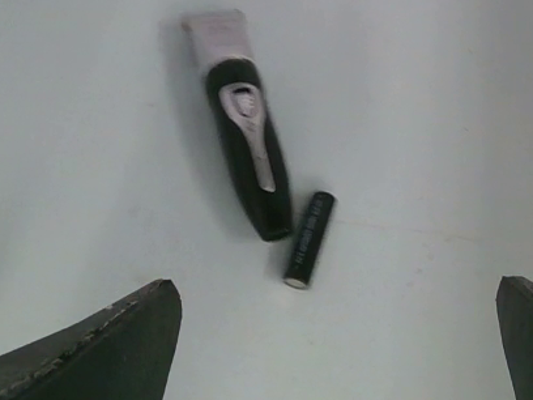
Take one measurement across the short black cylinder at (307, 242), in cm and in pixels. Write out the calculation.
Actual size ~ 6.7 cm
Edge pixels: (294, 286), (323, 192)
Size in the image = sqrt((323 - 294)**2 + (286 - 192)**2) = 98 px
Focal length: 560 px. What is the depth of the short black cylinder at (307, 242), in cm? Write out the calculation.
Distance = focal length * actual size / size in the image = 560 * 6.7 / 98 = 38.3 cm
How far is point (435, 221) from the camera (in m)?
0.405
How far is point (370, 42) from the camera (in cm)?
46.4
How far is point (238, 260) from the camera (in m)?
0.359
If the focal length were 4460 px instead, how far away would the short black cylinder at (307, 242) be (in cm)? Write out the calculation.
Distance = focal length * actual size / size in the image = 4460 * 6.7 / 98 = 304.9 cm
